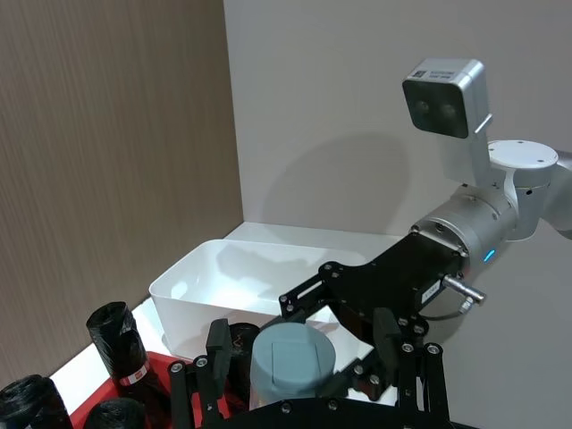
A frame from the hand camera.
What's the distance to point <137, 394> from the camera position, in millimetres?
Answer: 377 millimetres
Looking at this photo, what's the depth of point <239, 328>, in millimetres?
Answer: 333 millimetres
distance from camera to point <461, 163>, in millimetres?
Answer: 246 millimetres
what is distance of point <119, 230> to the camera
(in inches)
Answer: 24.1 inches
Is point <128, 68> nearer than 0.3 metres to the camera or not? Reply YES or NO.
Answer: NO
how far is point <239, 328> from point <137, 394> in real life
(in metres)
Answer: 0.153 metres
